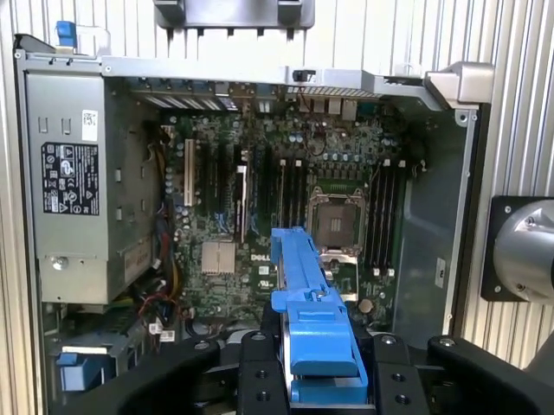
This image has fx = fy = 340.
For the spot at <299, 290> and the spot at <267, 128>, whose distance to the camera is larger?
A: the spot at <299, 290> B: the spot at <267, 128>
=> B
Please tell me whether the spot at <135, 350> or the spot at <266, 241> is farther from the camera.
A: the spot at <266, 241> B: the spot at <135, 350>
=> A
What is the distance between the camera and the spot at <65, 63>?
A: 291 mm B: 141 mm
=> A
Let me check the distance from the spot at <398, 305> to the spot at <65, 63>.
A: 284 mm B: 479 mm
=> B
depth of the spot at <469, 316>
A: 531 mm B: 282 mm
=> A
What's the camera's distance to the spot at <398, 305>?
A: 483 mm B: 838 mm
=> A
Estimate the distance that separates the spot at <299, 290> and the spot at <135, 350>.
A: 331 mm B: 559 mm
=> A
